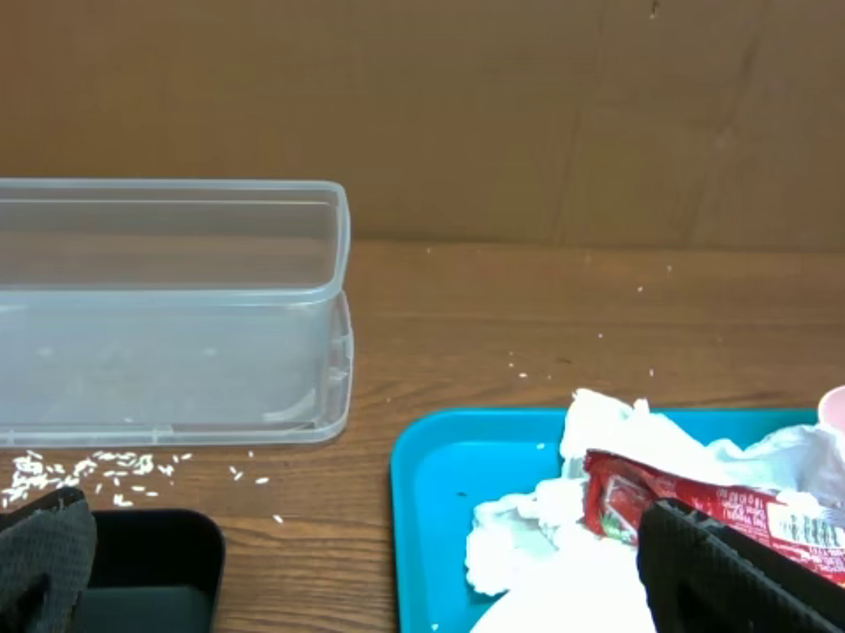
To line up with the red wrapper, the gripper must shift right.
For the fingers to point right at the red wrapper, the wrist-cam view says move down.
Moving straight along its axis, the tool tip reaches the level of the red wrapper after 11.5 centimeters.
